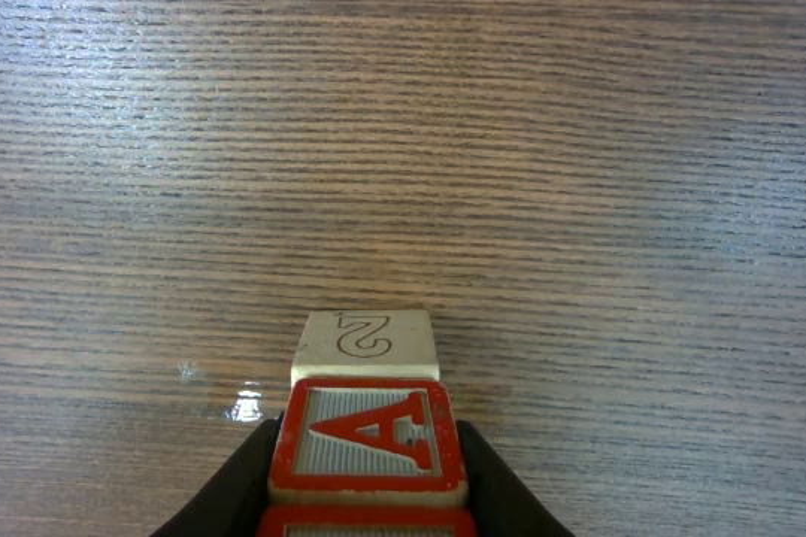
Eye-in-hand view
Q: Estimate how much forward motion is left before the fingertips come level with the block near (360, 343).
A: ~19mm
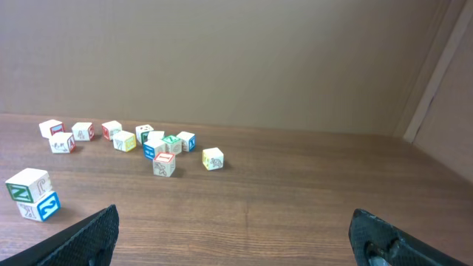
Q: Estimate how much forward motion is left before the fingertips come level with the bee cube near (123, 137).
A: ~349mm
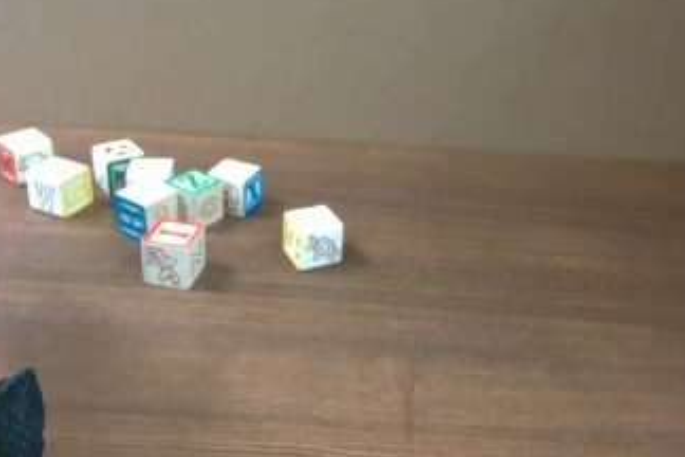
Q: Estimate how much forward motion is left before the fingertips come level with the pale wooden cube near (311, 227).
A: ~311mm
